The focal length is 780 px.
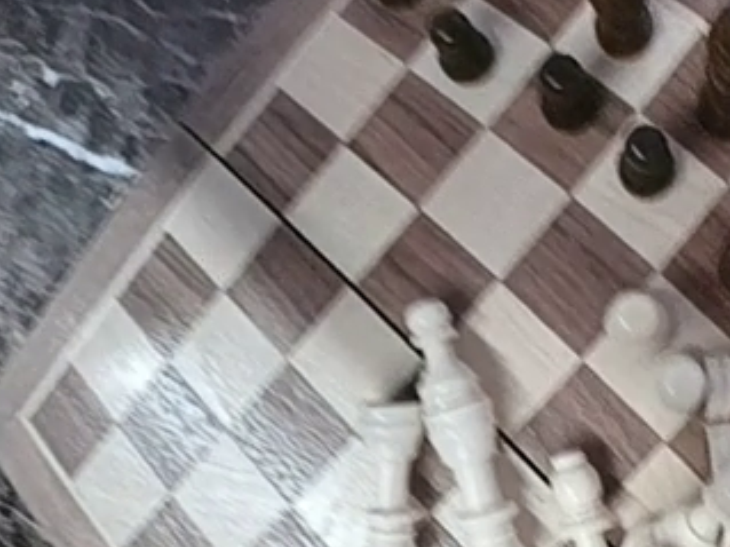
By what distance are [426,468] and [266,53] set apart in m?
0.136

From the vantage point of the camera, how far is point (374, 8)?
23.1 centimetres

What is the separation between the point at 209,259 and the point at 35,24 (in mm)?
166

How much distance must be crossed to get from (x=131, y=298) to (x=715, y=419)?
180 mm

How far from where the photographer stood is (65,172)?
0.986 ft

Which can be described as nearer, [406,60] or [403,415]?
[403,415]

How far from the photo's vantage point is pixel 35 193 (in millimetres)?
306

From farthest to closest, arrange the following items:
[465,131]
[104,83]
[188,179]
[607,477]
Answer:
[104,83] → [188,179] → [465,131] → [607,477]

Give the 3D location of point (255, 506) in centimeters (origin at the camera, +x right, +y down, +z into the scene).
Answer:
(-3.2, 7.0, 22.6)

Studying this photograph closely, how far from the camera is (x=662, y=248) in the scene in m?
0.194

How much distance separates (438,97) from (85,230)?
15.3cm

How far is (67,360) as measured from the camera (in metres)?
0.257

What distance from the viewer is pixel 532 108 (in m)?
0.210

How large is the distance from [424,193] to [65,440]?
0.149 m

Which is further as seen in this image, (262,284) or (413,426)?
(262,284)

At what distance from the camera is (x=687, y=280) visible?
19.1 centimetres

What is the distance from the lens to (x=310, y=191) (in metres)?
0.231

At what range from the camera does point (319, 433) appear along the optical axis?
0.221 m

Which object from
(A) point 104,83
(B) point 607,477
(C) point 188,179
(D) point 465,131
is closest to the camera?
(B) point 607,477

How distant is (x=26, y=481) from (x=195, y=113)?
0.146m

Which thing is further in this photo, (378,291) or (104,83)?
(104,83)

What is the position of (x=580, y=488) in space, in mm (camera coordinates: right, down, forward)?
(53, 51, 183)

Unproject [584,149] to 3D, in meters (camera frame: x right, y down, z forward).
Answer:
(0.059, -0.033, 0.204)
